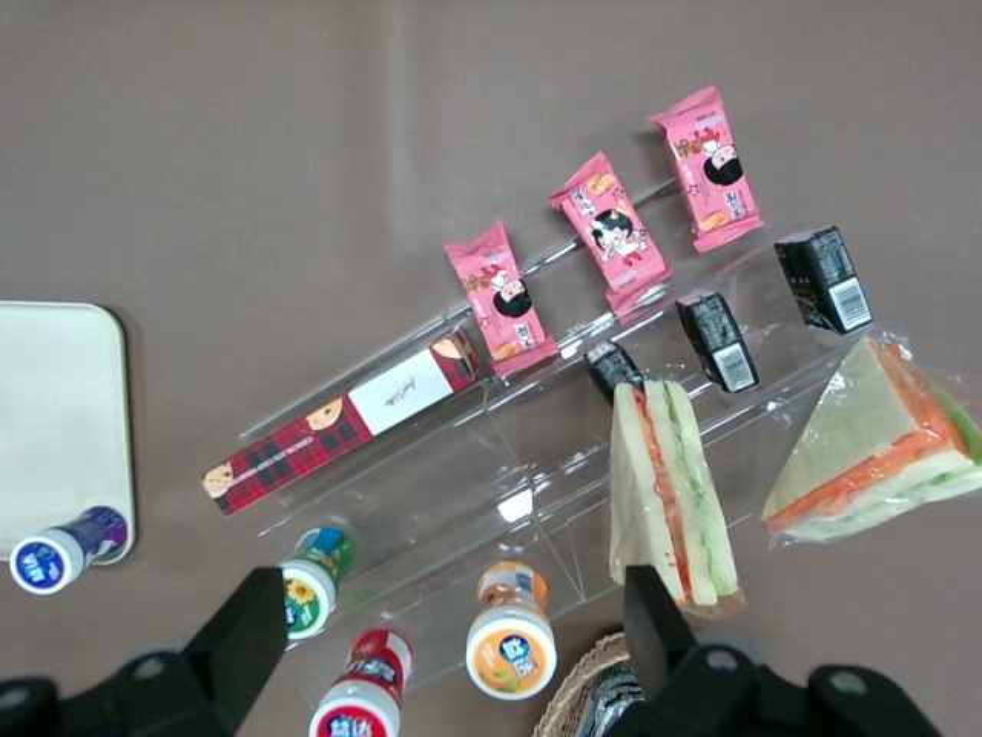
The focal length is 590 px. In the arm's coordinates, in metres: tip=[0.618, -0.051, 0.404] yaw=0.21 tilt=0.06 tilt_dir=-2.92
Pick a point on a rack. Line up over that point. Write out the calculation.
Rack: pixel (522, 492)
Going straight down, the gripper lands at: (512, 377)
Offset right in the picture ≈ 0.005 m
Offset up in the picture ≈ -0.120 m
Picture right, in the arm's axes = (cos(yaw), sin(yaw)) = (cos(0.21), sin(0.21)) = (0.978, 0.208)
Picture up, in the arm's axes = (-sin(yaw), cos(yaw)) = (-0.208, 0.978)
Move = offset right × picture right + offset up × picture up = 0.005 × (0.978, 0.208) + (-0.120) × (-0.208, 0.978) = (0.030, -0.116) m
Goal = tip + move = (0.618, -0.051) + (0.030, -0.116) = (0.648, -0.167) m
Length of the move = √(0.030² + (-0.116)²) = 0.120 m
Already lined up (within 0.02 m)? 0.120 ≥ 0.02, so no
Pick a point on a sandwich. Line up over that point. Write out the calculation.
Sandwich: pixel (875, 446)
Going straight down, the gripper lands at: (512, 377)
Offset right in the picture ≈ 0.214 m
Offset up in the picture ≈ -0.018 m
Picture right, in the arm's axes = (cos(yaw), sin(yaw)) = (cos(0.21), sin(0.21)) = (0.978, 0.208)
Picture up, in the arm's axes = (-sin(yaw), cos(yaw)) = (-0.208, 0.978)
Move = offset right × picture right + offset up × picture up = 0.214 × (0.978, 0.208) + (-0.018) × (-0.208, 0.978) = (0.213, 0.027) m
Goal = tip + move = (0.618, -0.051) + (0.213, 0.027) = (0.831, -0.024) m
Length of the move = √(0.213² + 0.027²) = 0.215 m
Already lined up (within 0.02 m)? 0.215 ≥ 0.02, so no
